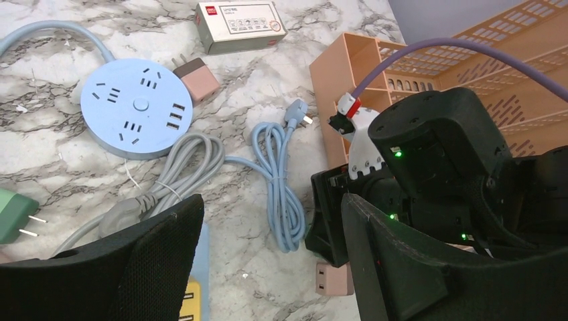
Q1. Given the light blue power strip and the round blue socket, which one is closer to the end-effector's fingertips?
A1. the light blue power strip

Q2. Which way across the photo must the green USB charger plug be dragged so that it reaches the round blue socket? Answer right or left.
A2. right

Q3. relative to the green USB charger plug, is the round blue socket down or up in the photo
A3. up

